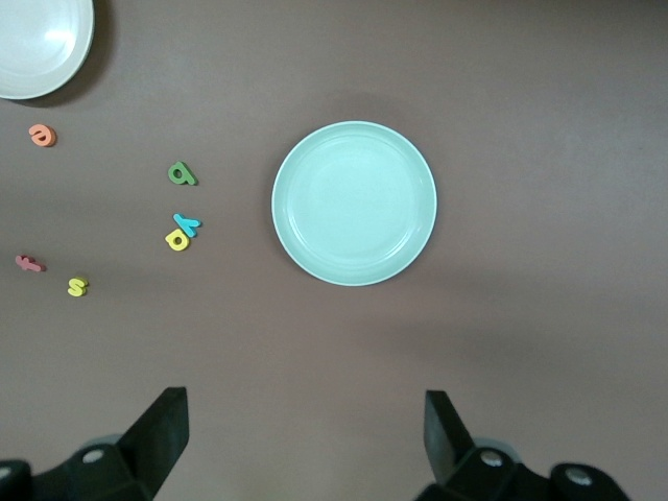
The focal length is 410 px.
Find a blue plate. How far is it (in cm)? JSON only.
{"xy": [353, 197], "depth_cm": 50.5}
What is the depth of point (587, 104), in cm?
48.4
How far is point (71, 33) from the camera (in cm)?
46.4
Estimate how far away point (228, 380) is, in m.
0.566
